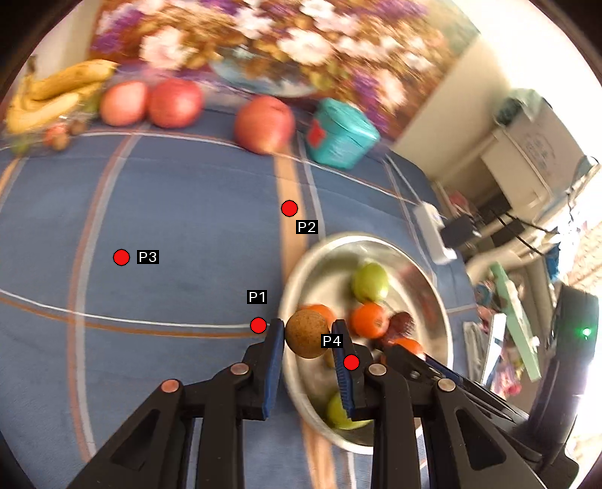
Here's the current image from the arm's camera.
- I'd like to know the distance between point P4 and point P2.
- ~19.4 cm
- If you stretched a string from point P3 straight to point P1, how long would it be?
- ~13.4 cm
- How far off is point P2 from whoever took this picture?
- ~24.6 cm
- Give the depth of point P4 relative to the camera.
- ~8.3 cm
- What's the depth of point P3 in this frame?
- ~15.1 cm
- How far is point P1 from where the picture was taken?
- ~18.5 cm
